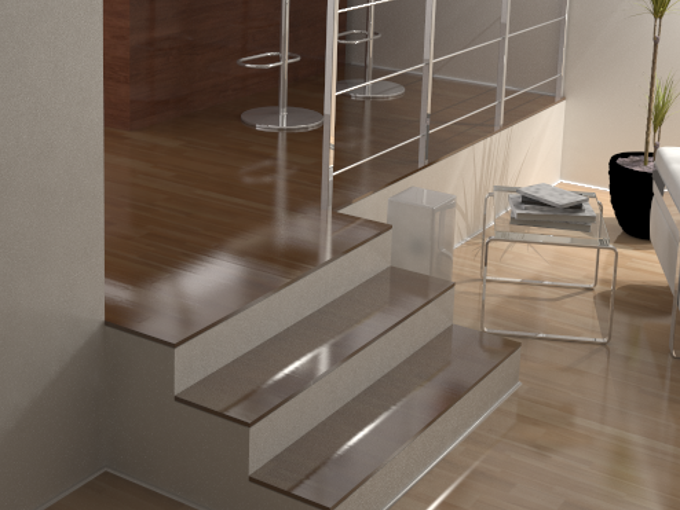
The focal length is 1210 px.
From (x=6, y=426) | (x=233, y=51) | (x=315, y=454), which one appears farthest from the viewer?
(x=233, y=51)

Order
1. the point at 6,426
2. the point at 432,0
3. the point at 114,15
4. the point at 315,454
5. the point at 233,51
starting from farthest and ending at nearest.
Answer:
the point at 233,51 > the point at 114,15 > the point at 432,0 > the point at 315,454 > the point at 6,426

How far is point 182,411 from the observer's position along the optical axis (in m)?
3.34

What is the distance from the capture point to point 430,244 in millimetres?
4414

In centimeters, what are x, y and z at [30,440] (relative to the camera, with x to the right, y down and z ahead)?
(-82, 48, 326)

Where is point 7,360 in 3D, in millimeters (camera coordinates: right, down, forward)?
(-845, 266, 3105)

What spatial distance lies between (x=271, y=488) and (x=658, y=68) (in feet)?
11.6

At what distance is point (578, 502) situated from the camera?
139 inches

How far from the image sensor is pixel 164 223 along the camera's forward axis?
4.17 m

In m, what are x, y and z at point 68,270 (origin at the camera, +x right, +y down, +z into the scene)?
(-0.72, 0.04, 3.22)

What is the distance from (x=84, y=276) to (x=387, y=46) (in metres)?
3.73

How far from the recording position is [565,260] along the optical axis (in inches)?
208

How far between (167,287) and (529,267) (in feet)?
6.68

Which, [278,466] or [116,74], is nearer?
[278,466]

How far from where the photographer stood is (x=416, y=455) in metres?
3.56

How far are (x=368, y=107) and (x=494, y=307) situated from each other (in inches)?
58.2

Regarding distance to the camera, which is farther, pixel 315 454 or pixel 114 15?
pixel 114 15

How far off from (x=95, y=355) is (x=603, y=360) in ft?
6.14

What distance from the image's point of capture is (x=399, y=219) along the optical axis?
4450 mm

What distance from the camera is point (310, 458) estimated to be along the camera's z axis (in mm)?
3370

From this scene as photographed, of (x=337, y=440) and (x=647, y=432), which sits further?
(x=647, y=432)

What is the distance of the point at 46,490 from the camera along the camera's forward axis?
336 cm

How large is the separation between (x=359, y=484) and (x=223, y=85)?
296 centimetres
